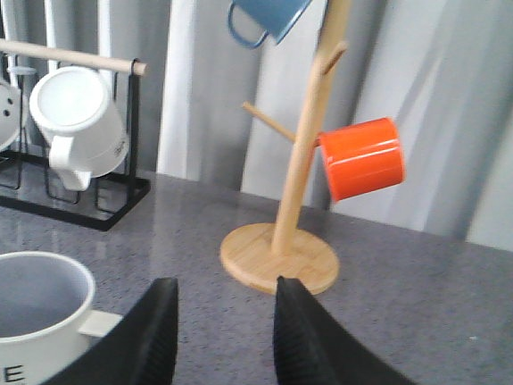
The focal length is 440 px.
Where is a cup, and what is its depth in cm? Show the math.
Pixel: (74, 113)
Edge pixels: (58, 69), (97, 176)
Size in the image = √((97 - 58)² + (176 - 69)²) = 114 px
True size ≈ 11.7 cm
Distance = focal length · true size / size in the image = 440 · 11.7 / 114 = 45.2 cm
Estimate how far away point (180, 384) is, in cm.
32.7
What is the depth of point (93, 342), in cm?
25.1
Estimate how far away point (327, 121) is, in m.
0.595
